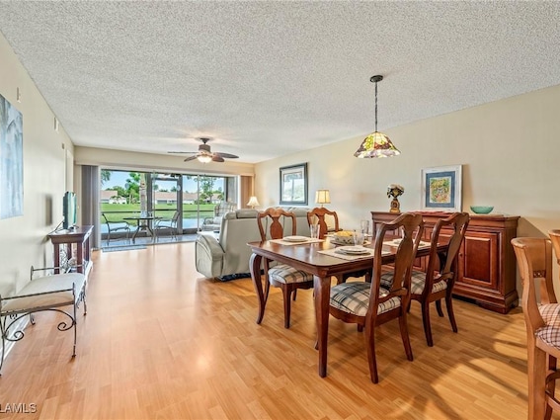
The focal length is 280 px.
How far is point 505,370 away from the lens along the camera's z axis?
184cm

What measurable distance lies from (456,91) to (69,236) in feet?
15.4

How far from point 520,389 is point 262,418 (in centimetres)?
154

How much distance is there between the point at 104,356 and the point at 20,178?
1.61 m

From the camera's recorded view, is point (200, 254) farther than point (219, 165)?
No

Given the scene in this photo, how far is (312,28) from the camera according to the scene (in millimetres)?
1927

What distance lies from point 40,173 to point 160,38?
2232 millimetres

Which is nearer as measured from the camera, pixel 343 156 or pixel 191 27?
pixel 191 27

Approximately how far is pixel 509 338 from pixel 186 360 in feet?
8.43

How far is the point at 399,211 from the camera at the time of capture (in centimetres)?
390

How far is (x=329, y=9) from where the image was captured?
1.74 metres

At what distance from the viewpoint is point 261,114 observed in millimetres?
3868

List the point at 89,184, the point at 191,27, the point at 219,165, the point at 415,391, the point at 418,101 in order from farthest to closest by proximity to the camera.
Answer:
the point at 219,165, the point at 89,184, the point at 418,101, the point at 191,27, the point at 415,391

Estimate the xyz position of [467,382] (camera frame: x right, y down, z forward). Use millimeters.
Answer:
(1169, 1075, 1714)

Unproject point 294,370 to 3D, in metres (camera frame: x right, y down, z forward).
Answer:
(0.10, 1.07, 1.86)

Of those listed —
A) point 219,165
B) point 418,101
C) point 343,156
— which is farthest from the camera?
point 219,165

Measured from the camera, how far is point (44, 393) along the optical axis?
1.63 metres

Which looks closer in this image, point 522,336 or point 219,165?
point 522,336

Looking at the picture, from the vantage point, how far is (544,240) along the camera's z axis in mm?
1332

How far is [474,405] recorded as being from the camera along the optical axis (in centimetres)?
153

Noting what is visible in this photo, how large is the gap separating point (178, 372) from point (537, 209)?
12.3 ft

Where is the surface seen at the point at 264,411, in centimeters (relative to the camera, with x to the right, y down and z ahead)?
(-8, 108, 150)

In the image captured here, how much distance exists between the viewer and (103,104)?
3.53m
